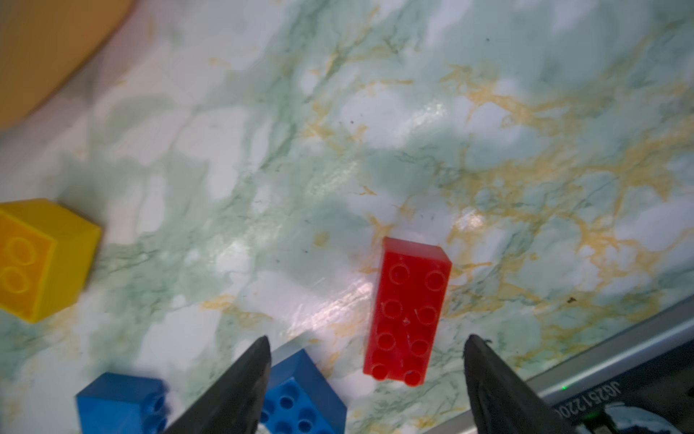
Query: After rotating the image 360 degrees, is the small blue studded plastic brick @ <304, 407> on the right or left of the studs-up red brick @ <415, 267>?
Result: left
Query: Of the small blue studded plastic brick @ <304, 407> or the studs-up red brick @ <415, 267>, which one would someone be wrong to call the one on the right in this photo?
Result: the small blue studded plastic brick
